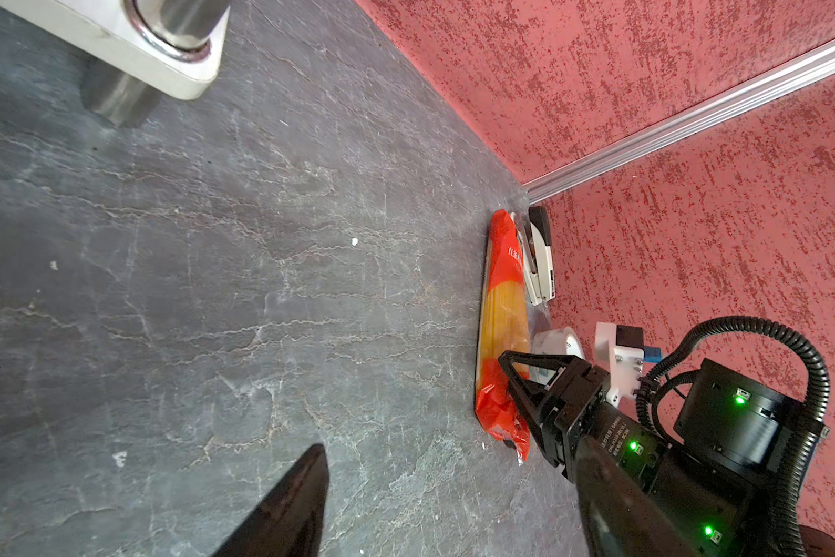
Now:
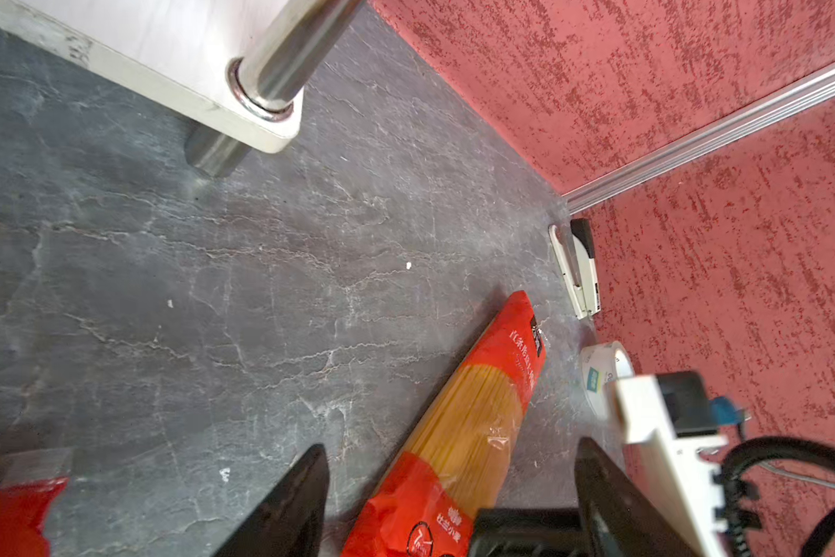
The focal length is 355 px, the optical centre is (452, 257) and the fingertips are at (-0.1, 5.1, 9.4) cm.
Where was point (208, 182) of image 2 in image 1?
[111, 132]
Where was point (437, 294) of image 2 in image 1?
[386, 273]
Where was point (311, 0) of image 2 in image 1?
out of view
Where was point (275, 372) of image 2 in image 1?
[189, 347]
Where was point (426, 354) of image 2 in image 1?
[370, 334]
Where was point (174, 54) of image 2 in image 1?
out of view
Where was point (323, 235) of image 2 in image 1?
[256, 202]
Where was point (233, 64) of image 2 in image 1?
out of view
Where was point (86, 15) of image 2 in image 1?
out of view
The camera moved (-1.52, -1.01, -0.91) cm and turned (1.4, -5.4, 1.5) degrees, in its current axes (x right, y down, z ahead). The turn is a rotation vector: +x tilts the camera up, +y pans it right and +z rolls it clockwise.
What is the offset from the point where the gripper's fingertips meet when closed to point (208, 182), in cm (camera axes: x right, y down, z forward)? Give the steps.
In image 1: (111, 132)
Lens distortion: small
With the camera's turn undone = (111, 132) rotated by (-1.4, 5.4, -1.5) degrees = (170, 159)
Shift in x = 170 - 208 = -38 px
Pixels from centre = 170 - 452 = -282 px
Depth = (focal length * move right - pixels from centre * move ahead) / shift = (355 * (-1.52) - (-282) * (-0.91)) / (-38) = (-539.6 - 256.62) / (-38) = -796.22 / (-38) = 21.0 cm
Right of the camera: about -14.4 cm
Down from the camera: about -4.1 cm
From the fingertips = (right, down, depth) - fingertips = (-14.4, -4.1, 21.0) - (-0.1, 5.1, 9.4) = (-14.3, -9.2, 11.6) cm
Between the fingers? no
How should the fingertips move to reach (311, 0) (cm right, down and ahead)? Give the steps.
In image 1: out of view, so can't triangulate
Depth by eye: about 13.5 cm
Right of the camera: about -5.4 cm
Down from the camera: about -9.1 cm
From the fingertips = (right, down, depth) - fingertips = (-5.4, -9.1, 13.5) - (-0.1, 5.1, 9.4) = (-5.3, -14.2, 4.1) cm
Between the fingers? no
